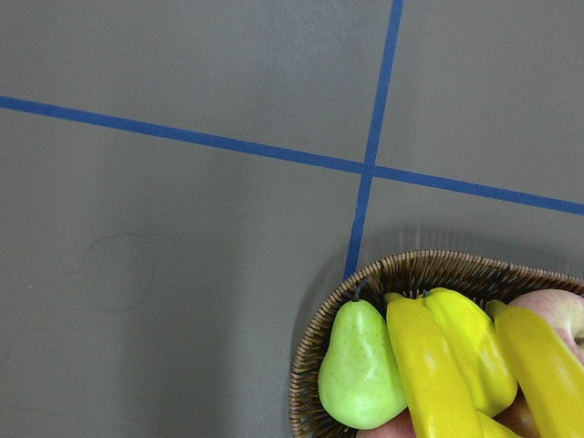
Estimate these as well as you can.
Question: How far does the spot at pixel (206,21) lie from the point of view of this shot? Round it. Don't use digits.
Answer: Thirty-seven centimetres.

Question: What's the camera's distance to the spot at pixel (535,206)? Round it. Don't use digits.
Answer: Thirty-eight centimetres.

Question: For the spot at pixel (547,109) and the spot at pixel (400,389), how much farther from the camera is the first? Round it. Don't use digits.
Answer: Nine centimetres.

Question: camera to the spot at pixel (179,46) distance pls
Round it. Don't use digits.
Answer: Thirty-seven centimetres.

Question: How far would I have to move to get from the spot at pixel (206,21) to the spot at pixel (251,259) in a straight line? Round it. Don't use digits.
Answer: Twenty-one centimetres.

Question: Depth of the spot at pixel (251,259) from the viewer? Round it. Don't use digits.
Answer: Thirty-seven centimetres.

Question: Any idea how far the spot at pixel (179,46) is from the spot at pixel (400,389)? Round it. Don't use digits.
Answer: Thirty-three centimetres.

